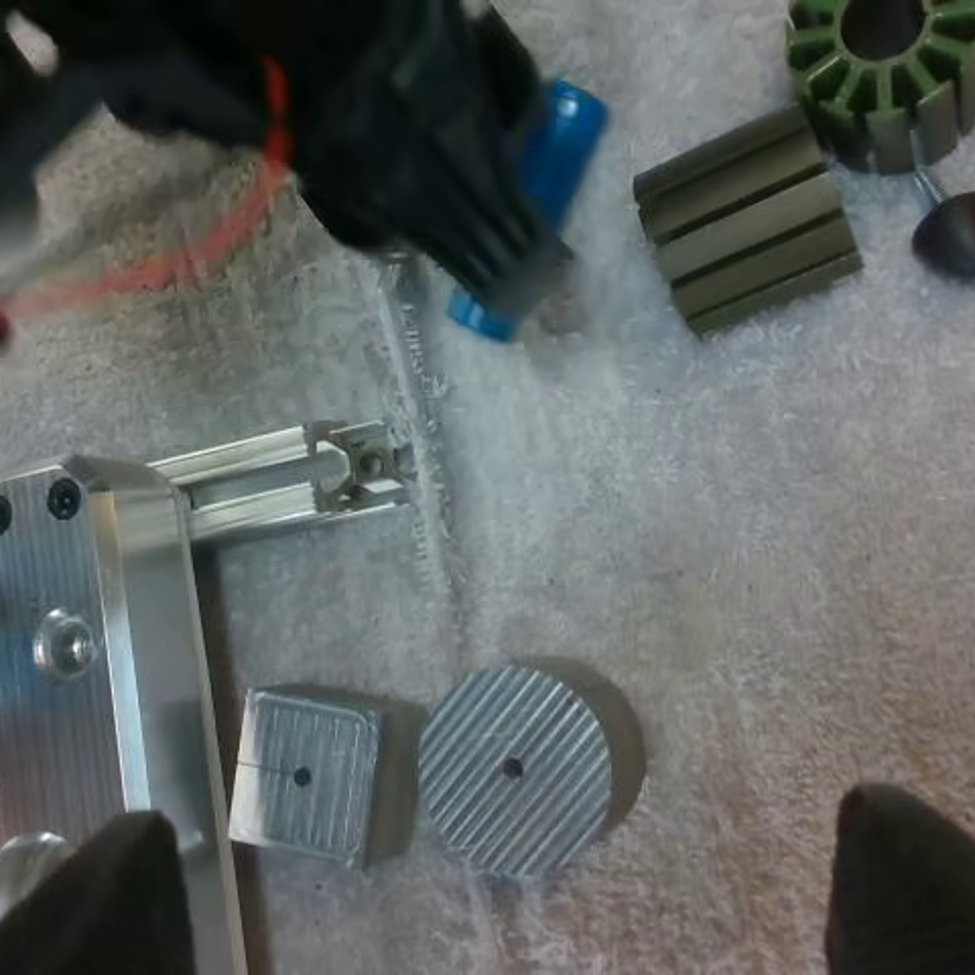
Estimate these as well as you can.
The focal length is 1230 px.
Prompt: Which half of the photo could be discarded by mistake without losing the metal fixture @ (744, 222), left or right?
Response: Left.

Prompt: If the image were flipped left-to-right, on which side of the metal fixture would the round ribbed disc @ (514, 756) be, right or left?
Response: Right.

